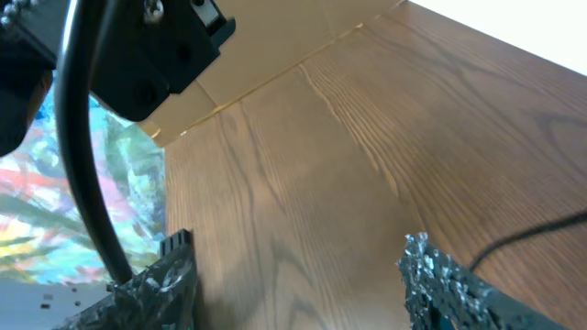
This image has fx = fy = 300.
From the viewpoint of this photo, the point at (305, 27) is 79.4 cm away.
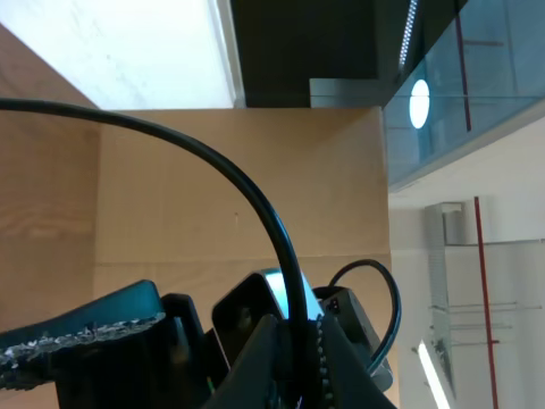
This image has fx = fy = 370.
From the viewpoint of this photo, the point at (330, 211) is 99.4 cm away.
